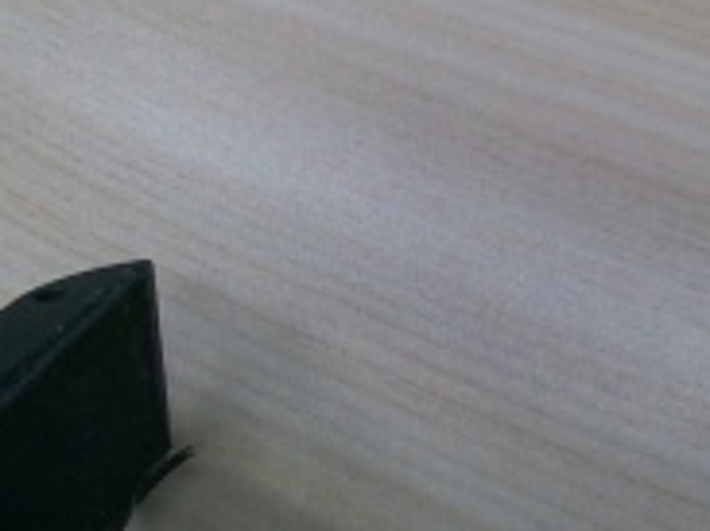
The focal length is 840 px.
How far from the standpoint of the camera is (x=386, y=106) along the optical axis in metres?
0.117

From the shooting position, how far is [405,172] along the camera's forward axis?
0.367ft

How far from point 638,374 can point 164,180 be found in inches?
2.60

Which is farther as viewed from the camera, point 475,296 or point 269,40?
point 269,40

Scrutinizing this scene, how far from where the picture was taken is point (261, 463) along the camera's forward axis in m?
0.099

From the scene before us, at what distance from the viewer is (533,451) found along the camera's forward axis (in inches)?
3.72

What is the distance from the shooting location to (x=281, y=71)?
0.121 meters

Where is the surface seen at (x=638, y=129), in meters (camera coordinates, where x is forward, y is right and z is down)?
(0.110, 0.039, -0.019)

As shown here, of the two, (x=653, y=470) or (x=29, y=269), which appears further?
(x=29, y=269)

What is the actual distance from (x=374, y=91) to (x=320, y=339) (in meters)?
0.037

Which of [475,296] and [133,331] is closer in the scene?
[133,331]

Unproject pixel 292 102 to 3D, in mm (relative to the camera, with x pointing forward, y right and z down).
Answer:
(119, -8, -23)

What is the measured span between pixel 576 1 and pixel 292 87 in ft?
0.143

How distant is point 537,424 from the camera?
9.6 centimetres

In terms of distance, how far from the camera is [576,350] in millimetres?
98

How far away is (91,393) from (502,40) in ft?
0.246

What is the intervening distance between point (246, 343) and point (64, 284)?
2.8 cm

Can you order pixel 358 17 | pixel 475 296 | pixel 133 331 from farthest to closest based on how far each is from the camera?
pixel 358 17 > pixel 475 296 > pixel 133 331

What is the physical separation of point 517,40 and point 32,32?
0.071 m

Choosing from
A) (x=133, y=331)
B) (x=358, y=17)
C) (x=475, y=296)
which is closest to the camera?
(x=133, y=331)

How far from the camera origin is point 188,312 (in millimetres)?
108

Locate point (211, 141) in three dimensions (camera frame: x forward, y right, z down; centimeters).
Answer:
(11.8, -1.9, -1.7)

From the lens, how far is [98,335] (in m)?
0.077
